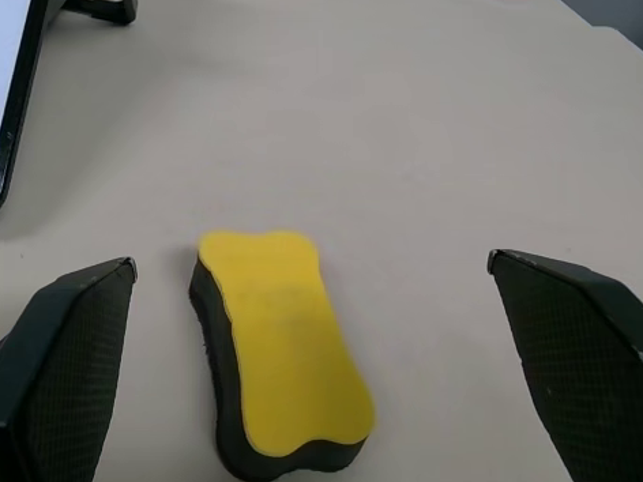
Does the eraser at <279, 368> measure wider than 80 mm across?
no
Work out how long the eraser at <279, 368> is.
65 mm
